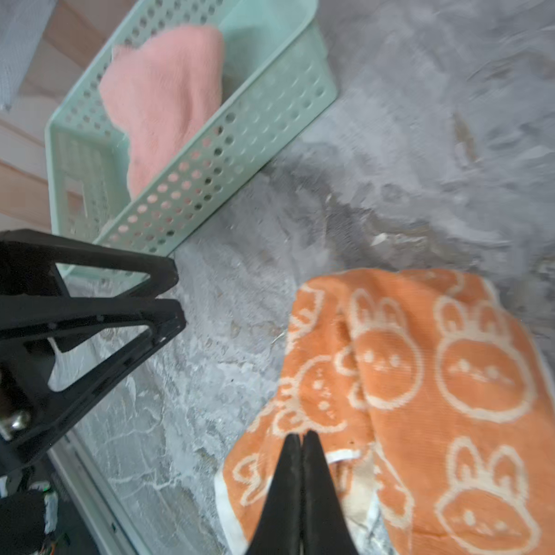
What is the Euclidean distance from the gripper fingertips to the mint-green basket @ (280, 89) in mm? No need to be exact.
257

For alignment with the orange towel @ (418, 380), would you move the gripper left or right?
right

Moving forward 31 mm along where it's aimed, does the hand stay short of the orange towel @ (418, 380)?
yes

